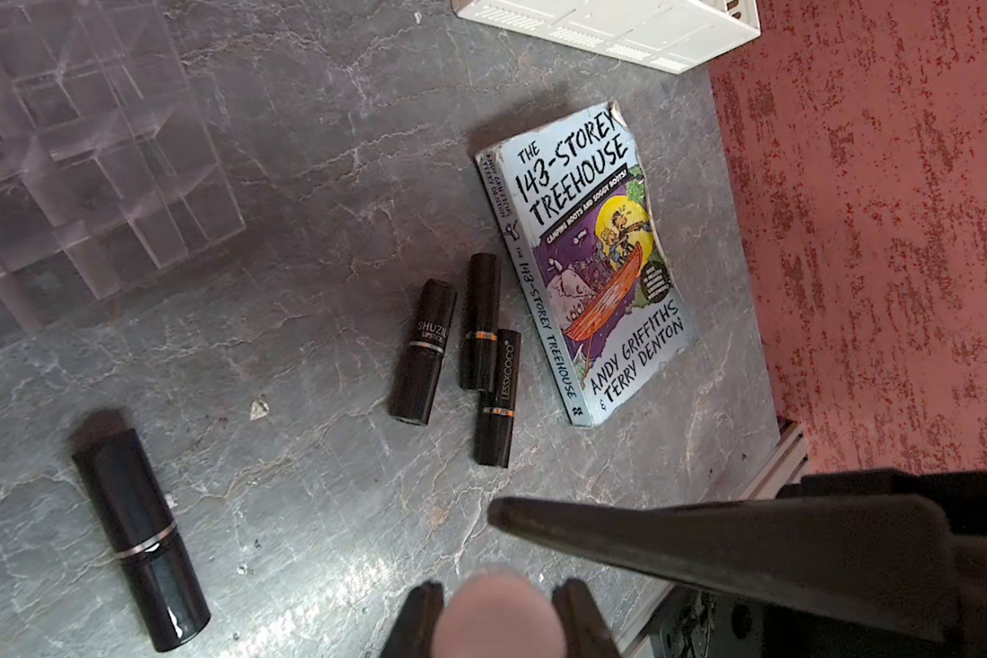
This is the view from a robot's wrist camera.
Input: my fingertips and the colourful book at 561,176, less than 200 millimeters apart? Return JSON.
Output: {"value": false}
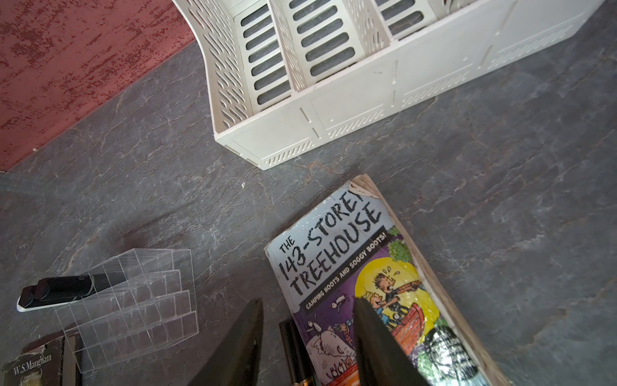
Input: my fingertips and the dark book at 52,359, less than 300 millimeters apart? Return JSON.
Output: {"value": false}
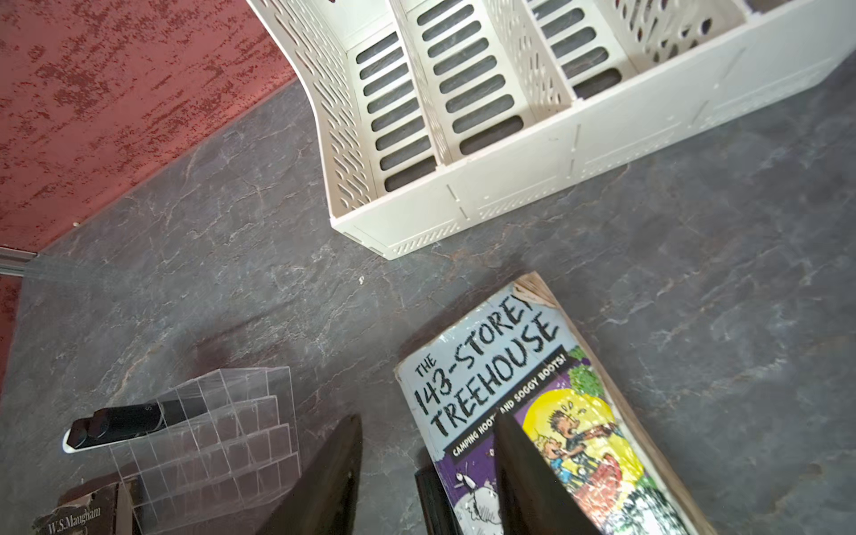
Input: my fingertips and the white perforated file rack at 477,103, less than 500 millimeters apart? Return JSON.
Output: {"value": true}
